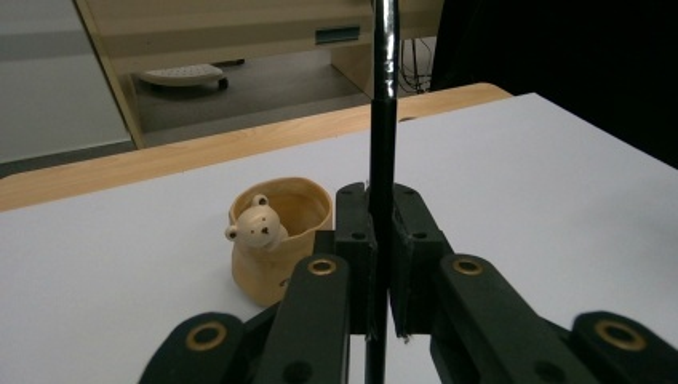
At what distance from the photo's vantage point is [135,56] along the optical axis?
4.026ft

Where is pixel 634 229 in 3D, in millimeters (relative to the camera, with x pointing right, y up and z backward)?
(321, -41, -375)

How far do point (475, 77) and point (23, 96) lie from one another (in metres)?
1.67

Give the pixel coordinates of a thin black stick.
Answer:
[384,112]

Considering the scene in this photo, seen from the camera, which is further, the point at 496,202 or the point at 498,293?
the point at 496,202

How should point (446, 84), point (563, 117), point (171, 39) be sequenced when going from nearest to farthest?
point (563, 117) → point (171, 39) → point (446, 84)

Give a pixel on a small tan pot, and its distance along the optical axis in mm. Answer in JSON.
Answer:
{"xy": [283, 236], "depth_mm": 238}

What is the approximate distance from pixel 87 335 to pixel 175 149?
267 mm

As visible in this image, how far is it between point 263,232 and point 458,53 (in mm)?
1461

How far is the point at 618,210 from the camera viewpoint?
39.8 centimetres

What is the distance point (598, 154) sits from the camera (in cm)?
48.3

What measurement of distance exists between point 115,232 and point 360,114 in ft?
1.25

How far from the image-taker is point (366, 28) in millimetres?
1577

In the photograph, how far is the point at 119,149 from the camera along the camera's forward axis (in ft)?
4.47

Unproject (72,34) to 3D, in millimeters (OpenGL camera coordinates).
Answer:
(-836, 492, -1077)

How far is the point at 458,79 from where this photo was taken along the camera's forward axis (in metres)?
1.51

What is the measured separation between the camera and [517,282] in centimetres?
31.6

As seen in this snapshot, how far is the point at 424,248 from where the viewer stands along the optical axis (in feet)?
0.25

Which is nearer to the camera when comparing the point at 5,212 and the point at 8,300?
the point at 8,300
